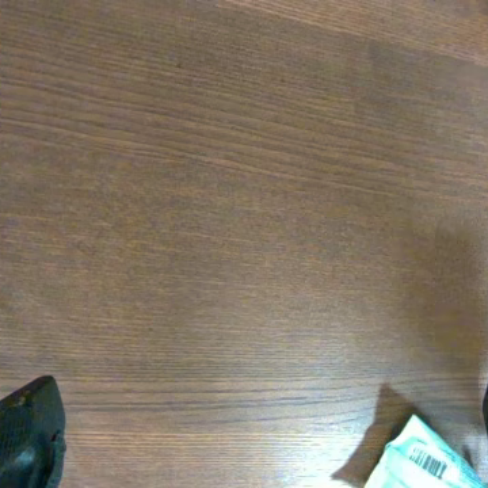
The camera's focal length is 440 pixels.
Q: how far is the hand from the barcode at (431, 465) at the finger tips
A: 0.280 meters
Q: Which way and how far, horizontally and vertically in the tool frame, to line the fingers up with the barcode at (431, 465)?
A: right by 0.122 meters, down by 0.209 meters
